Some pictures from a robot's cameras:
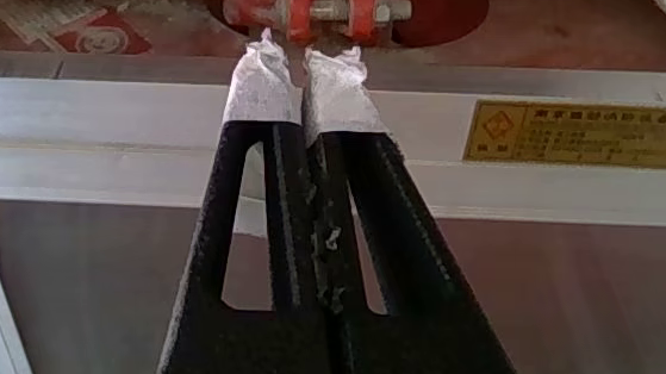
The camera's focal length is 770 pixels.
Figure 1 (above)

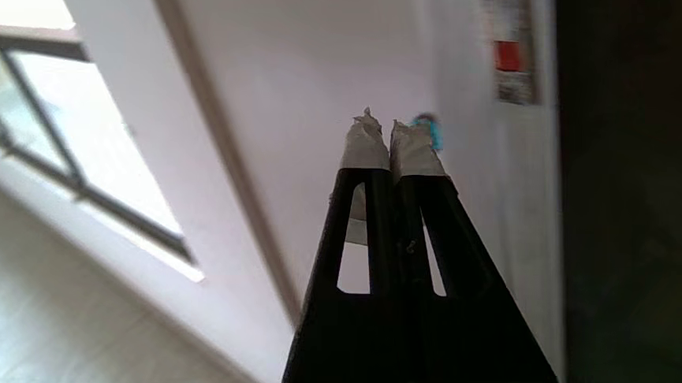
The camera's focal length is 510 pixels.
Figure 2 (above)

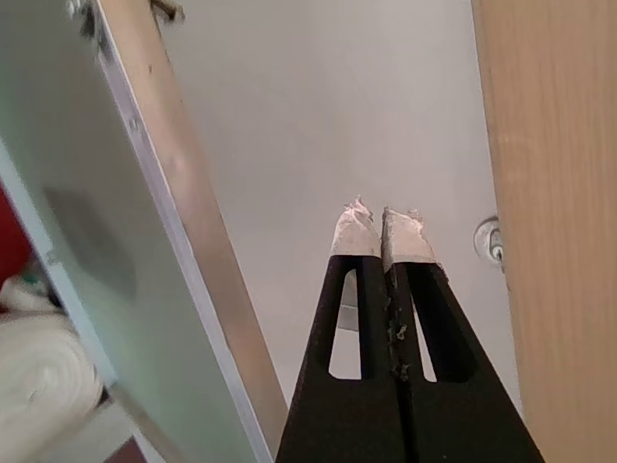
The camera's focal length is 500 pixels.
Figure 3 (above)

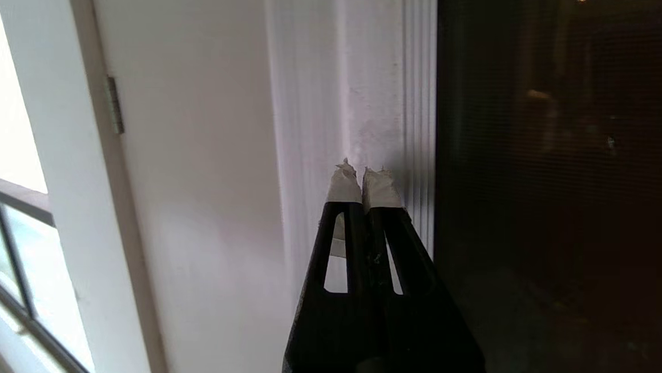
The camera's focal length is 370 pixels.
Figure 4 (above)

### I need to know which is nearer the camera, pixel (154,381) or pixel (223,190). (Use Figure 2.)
Pixel (223,190).

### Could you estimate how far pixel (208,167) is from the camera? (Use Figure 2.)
103.4 cm.

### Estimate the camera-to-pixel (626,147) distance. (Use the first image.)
34.7 cm.

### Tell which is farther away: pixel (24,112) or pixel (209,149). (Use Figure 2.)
Pixel (24,112).

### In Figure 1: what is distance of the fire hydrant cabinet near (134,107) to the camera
32.9 cm.

